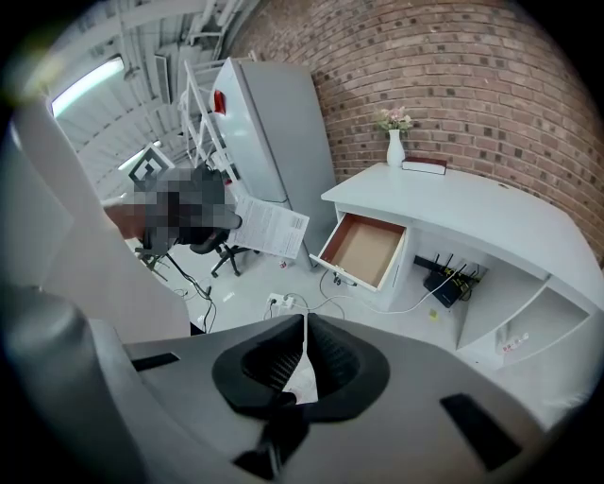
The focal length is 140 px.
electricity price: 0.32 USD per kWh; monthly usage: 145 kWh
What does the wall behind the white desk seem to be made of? Reddish-brown bricks
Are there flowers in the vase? Yes, there are some pale pink flowers in it.
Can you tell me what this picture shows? It is a wide-angle view past a gripper's dark jaws into a bright room with a white desk, an open drawer, a vase of flowers, a tall grey cabinet or fridge, and a person whose image is partly pixelated holding a sheet of paper.
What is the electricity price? The electricity price is 0.32 USD per kWh.
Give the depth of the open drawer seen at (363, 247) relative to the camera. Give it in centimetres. Approximately 67.5 cm
